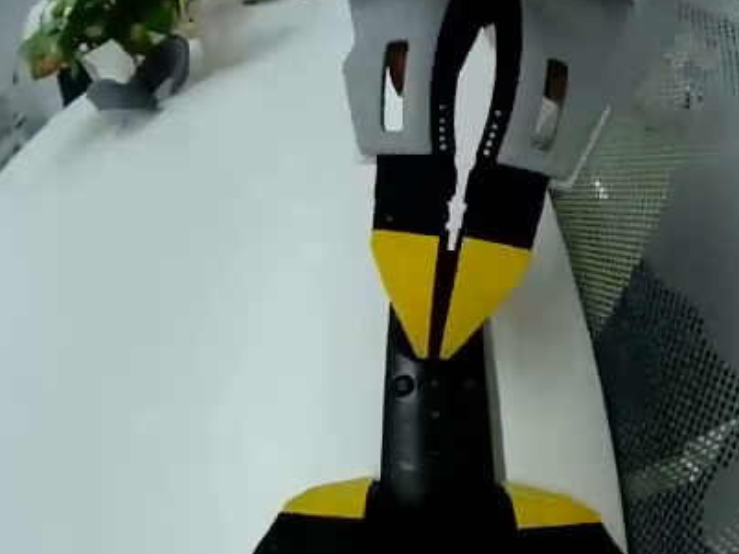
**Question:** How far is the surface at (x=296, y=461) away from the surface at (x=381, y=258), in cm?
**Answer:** 8.2 centimetres

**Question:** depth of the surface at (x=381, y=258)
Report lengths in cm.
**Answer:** 11.7 centimetres

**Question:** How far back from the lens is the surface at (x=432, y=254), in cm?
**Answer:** 11.2 centimetres

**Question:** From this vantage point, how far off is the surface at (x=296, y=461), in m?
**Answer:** 0.133 metres

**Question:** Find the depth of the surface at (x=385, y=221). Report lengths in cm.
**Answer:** 11.3 centimetres

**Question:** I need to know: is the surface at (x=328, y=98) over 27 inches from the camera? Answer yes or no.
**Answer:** no

